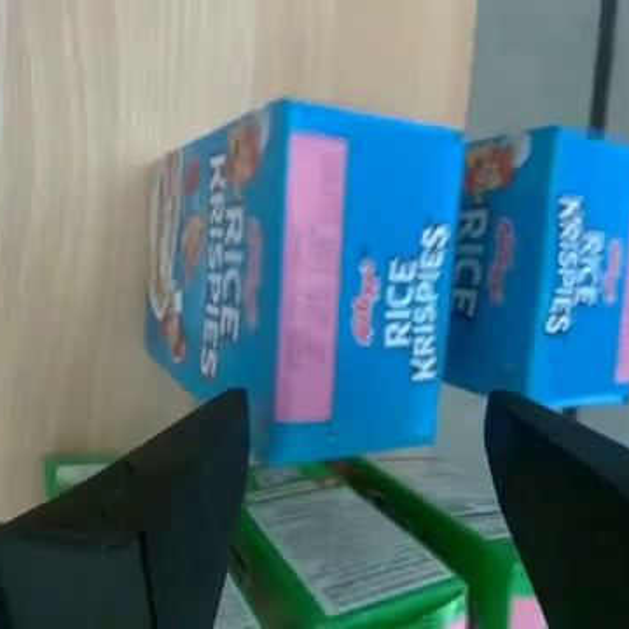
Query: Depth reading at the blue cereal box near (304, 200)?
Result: 0.105 m
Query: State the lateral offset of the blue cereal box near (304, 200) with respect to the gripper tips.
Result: 0.013 m to the left
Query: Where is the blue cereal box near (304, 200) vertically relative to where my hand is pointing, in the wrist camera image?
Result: 0.039 m up
